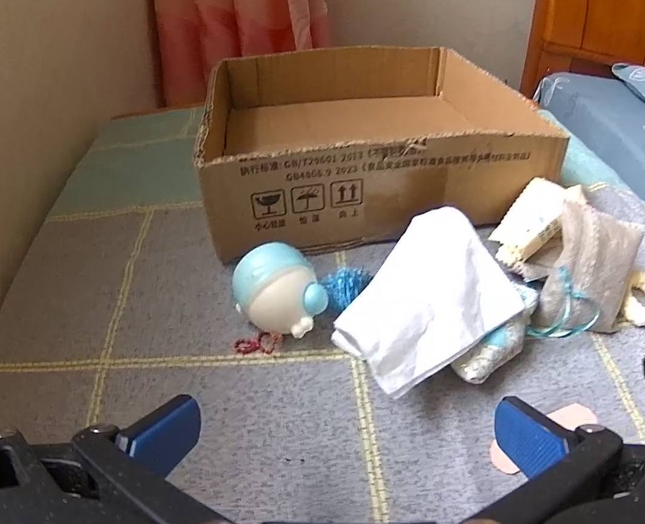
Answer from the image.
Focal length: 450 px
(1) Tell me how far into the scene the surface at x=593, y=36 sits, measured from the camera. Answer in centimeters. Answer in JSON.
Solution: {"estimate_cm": 96.0}
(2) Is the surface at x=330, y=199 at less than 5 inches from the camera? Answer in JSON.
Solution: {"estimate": false}
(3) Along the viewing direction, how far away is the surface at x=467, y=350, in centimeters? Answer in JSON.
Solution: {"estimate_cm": 20.6}
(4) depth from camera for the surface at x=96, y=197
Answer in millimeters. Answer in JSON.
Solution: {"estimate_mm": 373}
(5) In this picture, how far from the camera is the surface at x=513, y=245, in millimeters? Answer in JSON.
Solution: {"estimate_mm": 270}
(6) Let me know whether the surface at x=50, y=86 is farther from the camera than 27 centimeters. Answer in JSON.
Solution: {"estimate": true}
